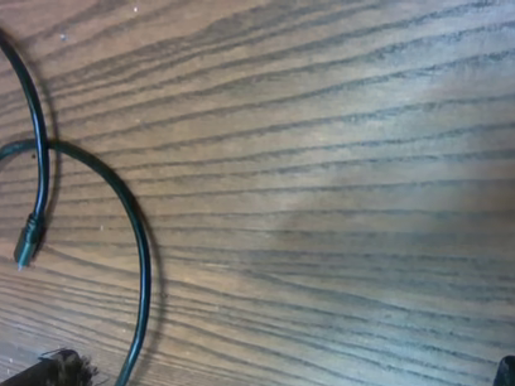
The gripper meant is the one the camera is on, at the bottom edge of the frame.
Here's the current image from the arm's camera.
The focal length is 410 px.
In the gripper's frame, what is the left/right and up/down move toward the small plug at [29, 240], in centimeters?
Move the gripper 14.6 centimeters to the left and 2.8 centimeters down.
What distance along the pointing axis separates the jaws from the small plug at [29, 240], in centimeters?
12.5 centimeters ahead.
